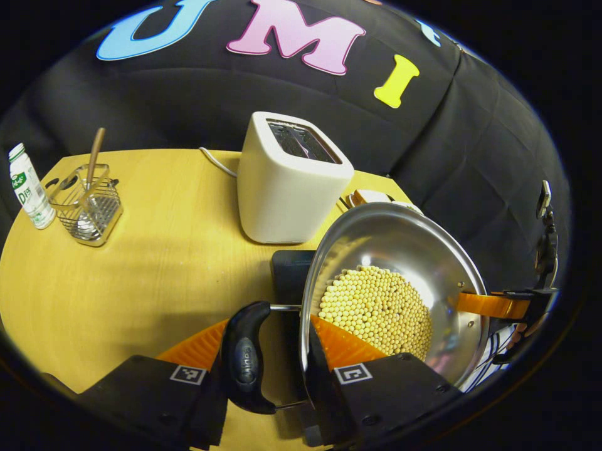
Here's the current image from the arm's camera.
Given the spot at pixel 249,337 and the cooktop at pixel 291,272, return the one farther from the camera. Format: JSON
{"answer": "cooktop at pixel 291,272"}
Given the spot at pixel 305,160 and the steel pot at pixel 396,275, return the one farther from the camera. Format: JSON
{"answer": "steel pot at pixel 396,275"}
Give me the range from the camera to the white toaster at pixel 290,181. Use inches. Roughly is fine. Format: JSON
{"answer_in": 9}
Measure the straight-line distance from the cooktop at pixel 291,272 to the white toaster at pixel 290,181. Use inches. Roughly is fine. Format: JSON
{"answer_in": 5}
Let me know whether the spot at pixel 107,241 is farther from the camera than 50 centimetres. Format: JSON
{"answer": false}
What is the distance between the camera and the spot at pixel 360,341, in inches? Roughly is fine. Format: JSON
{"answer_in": 4}
